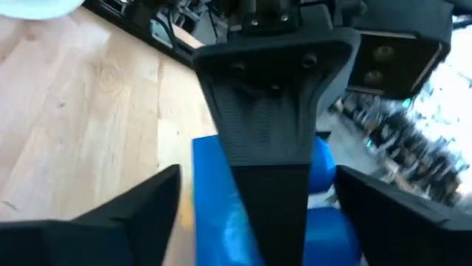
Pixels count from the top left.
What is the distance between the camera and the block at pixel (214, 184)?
10.0 cm
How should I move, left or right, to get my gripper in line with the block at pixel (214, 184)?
left
